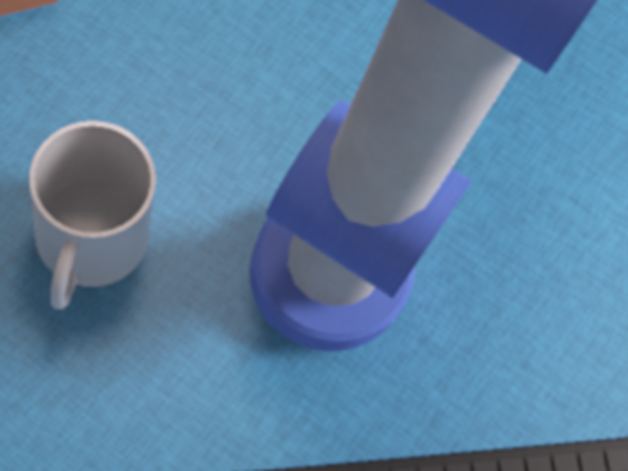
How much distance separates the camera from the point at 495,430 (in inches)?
39.26

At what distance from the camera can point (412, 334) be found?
1.01 metres

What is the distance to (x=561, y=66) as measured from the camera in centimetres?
111.3

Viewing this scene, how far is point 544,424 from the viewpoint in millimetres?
1005

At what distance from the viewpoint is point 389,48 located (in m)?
0.70

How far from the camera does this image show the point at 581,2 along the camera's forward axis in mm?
590
